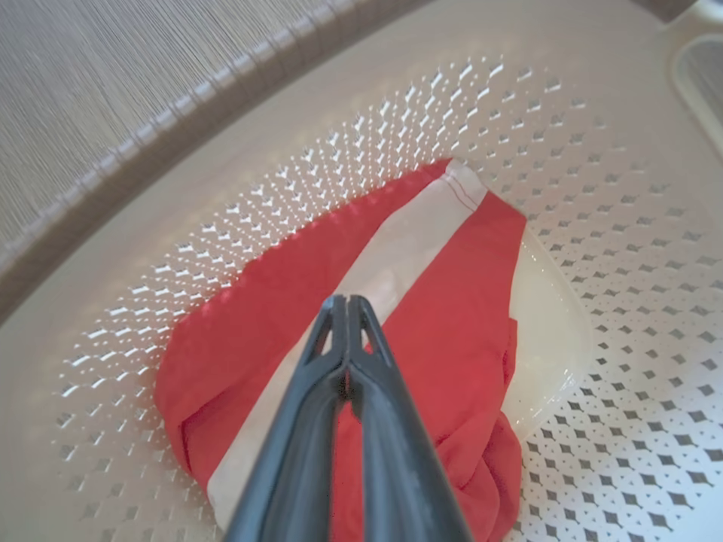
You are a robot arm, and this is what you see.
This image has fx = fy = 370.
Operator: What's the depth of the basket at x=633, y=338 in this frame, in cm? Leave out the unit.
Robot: 20.4
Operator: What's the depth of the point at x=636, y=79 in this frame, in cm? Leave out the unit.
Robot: 12.2
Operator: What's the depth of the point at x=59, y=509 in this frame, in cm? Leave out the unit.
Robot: 13.5
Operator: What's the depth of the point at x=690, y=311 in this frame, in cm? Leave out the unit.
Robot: 16.6
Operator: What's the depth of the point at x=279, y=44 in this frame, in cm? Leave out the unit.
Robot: 9.2
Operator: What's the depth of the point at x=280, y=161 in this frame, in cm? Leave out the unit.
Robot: 13.4
